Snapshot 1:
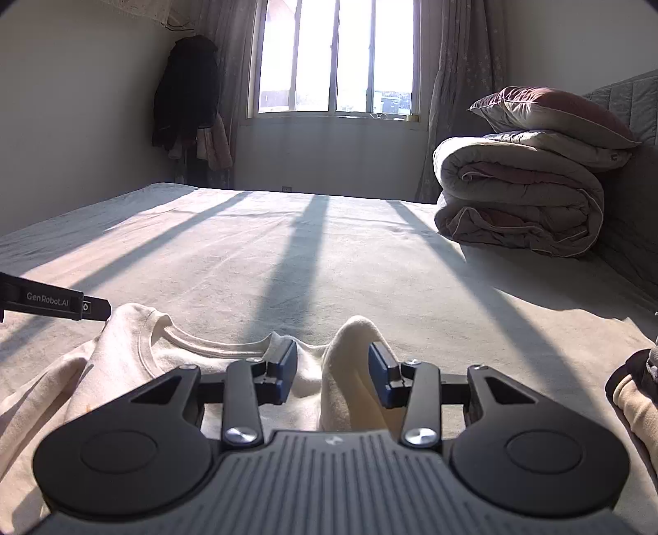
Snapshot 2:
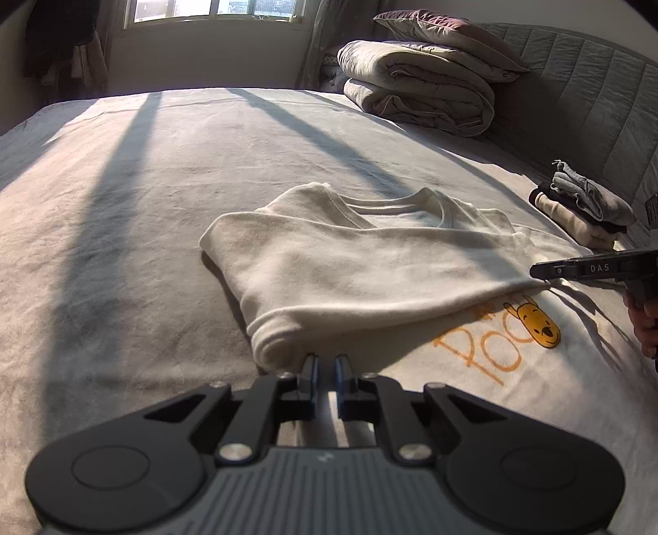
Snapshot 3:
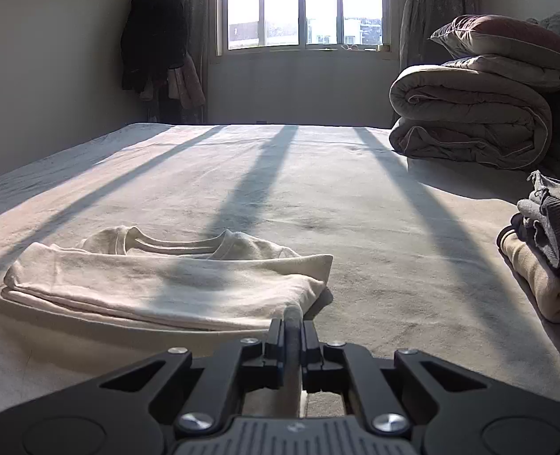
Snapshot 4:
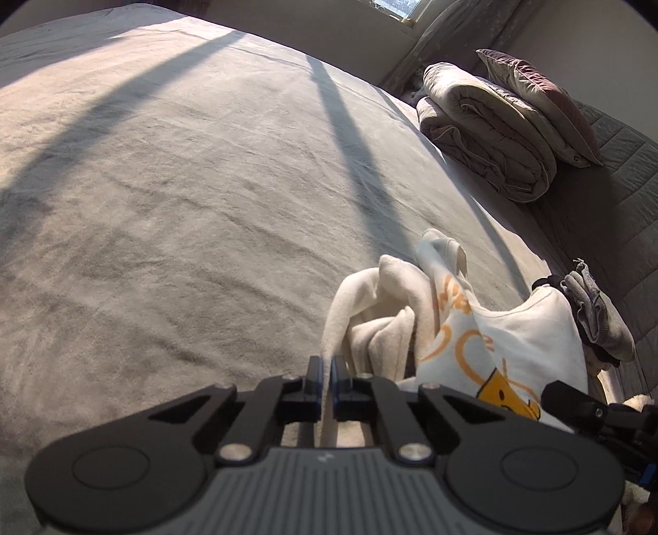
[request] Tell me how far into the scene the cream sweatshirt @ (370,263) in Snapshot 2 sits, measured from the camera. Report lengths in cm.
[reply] 23.0
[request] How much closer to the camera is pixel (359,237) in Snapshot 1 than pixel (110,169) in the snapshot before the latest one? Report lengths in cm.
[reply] 14.0
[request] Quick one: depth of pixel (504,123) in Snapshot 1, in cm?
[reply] 89.7
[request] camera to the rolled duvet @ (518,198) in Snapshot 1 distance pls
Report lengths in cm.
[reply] 65.9
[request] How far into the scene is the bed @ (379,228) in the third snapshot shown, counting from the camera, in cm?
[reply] 43.0
